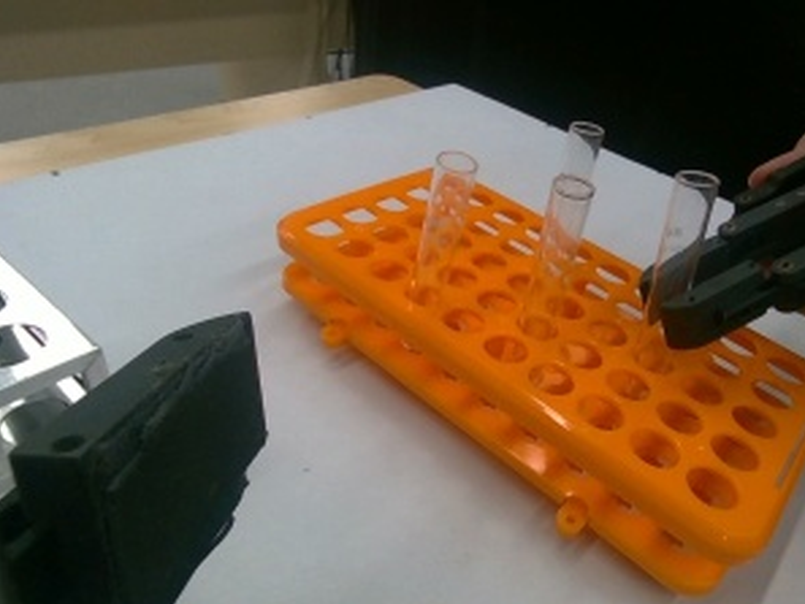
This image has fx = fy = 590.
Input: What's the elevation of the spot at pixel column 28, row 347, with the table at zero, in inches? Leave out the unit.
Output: 2.9
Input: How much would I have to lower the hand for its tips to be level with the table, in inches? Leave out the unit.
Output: 5.2
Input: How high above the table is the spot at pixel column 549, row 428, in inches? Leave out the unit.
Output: 1.8
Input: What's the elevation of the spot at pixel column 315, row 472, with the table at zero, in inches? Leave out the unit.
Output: 0.0
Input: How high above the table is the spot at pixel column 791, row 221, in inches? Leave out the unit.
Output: 4.1
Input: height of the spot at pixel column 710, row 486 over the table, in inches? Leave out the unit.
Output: 1.7
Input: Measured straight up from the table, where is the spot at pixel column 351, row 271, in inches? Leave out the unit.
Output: 1.9
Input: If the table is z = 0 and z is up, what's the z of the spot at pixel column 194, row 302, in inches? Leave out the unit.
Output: 0.0
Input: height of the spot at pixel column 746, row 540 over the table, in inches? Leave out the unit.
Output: 1.9
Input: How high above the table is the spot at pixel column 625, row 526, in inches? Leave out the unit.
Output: 0.9
